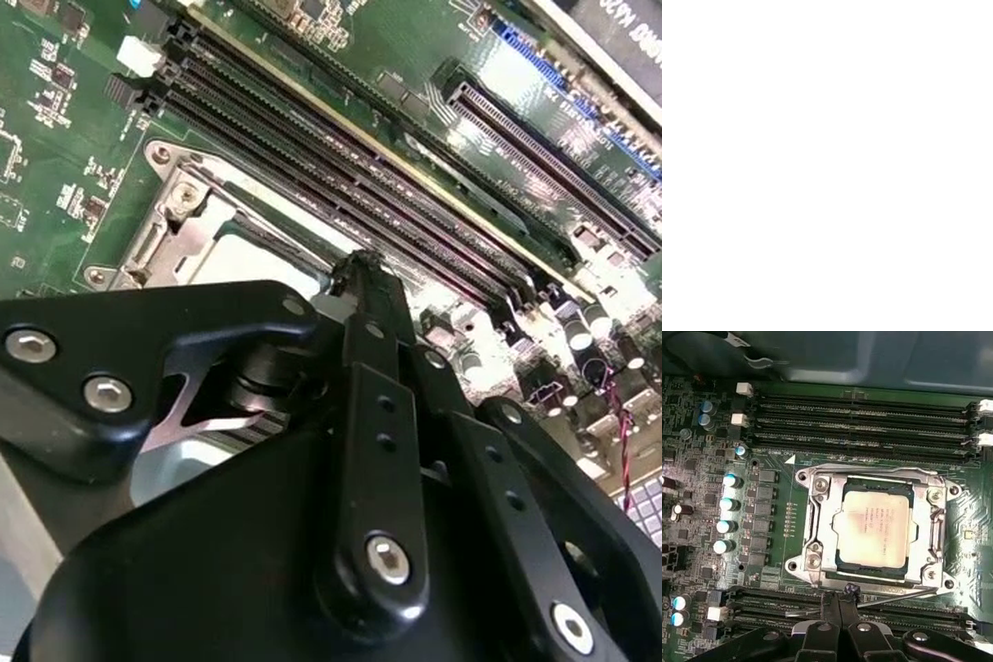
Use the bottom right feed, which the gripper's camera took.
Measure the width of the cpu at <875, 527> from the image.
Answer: about 4.5 centimeters
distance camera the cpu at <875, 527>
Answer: about 19.5 centimeters
